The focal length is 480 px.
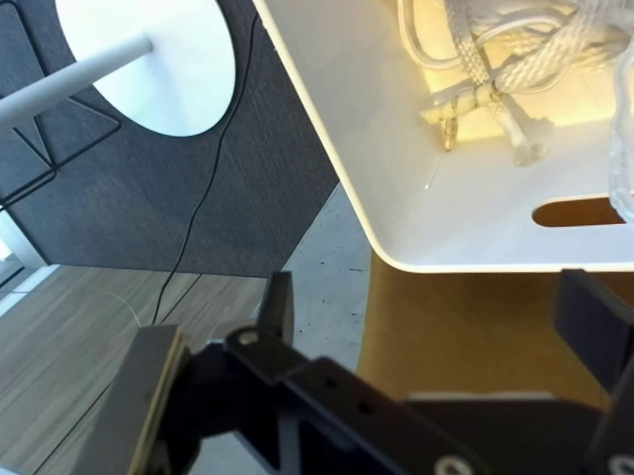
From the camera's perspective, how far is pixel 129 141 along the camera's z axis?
1.644 meters

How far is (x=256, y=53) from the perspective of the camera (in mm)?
1251

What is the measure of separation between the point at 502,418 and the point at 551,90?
1.063 ft

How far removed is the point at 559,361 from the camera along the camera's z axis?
31.6cm

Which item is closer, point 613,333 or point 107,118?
point 613,333

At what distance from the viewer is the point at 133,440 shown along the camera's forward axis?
0.085 m

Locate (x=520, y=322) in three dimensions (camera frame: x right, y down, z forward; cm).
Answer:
(14.9, 6.2, 34.8)

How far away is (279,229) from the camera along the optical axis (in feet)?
5.320

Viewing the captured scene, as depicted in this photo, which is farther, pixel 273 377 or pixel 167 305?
pixel 167 305

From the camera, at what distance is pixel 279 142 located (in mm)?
1403

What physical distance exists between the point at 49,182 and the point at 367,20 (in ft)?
6.517

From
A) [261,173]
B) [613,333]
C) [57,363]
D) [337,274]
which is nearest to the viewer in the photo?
[613,333]

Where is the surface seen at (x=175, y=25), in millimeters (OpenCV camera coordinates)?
(-368, -555, 1285)

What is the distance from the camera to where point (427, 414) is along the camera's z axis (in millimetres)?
89

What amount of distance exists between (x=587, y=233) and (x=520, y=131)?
111mm

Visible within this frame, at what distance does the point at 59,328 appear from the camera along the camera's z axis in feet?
6.557

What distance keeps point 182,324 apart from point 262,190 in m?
0.594
